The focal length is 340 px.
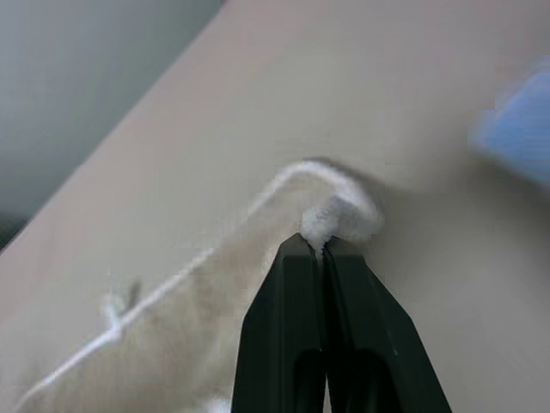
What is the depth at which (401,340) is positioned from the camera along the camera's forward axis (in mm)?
61

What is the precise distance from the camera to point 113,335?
0.830 feet

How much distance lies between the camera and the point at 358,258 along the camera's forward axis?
77 mm

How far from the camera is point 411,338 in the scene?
63mm

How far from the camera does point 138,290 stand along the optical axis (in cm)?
26.0

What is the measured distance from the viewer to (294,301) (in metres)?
0.066

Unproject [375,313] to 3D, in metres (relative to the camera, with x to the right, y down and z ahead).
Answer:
(0.020, 0.020, 0.064)

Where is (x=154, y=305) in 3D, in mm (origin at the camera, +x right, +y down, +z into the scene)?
(-86, 73, 249)

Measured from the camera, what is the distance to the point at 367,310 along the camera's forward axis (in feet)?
0.212

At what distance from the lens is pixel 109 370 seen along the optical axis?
0.809 feet

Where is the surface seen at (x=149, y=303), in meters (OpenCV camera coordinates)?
(-0.085, 0.068, 0.237)

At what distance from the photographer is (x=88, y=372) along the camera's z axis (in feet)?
0.860
